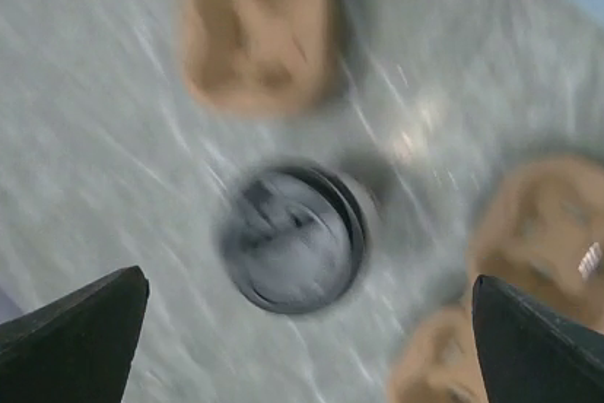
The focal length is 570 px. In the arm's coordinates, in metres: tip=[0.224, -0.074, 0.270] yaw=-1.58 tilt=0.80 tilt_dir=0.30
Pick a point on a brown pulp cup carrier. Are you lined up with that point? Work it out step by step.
Brown pulp cup carrier: pixel (258, 45)
Spot straight below the gripper: (436, 197)
Gap right in the picture ≈ -0.125 m
Gap up in the picture ≈ 0.104 m
Picture right, in the arm's axes = (cos(yaw), sin(yaw)) = (cos(-1.58), sin(-1.58)) = (-0.009, -1.000)
Picture up, in the arm's axes = (-sin(yaw), cos(yaw)) = (1.000, -0.009)
Move = gap right * picture right + gap up * picture up = -0.125 * (-0.009, -1.000) + 0.104 * (1.000, -0.009) = (0.105, 0.124) m
New position = tip + move = (0.224, -0.074) + (0.105, 0.124) = (0.329, 0.050) m
Length of the move = sqrt(0.105^2 + 0.124^2) = 0.162 m
Lined up (within 0.02 m)? 0.162 >= 0.02, so no
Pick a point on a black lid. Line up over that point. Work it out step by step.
Black lid: pixel (293, 235)
Spot straight below the gripper: (436, 197)
Gap right in the picture ≈ -0.062 m
Gap up in the picture ≈ -0.015 m
Picture right, in the arm's axes = (cos(yaw), sin(yaw)) = (cos(-1.58), sin(-1.58)) = (-0.009, -1.000)
Picture up, in the arm's axes = (-sin(yaw), cos(yaw)) = (1.000, -0.009)
Move = gap right * picture right + gap up * picture up = -0.062 * (-0.009, -1.000) + (-0.015) * (1.000, -0.009) = (-0.014, 0.062) m
New position = tip + move = (0.224, -0.074) + (-0.014, 0.062) = (0.210, -0.012) m
Length of the move = sqrt((-0.014)^2 + 0.062^2) = 0.064 m
Lined up to begin with (within 0.02 m)? 0.064 >= 0.02, so no
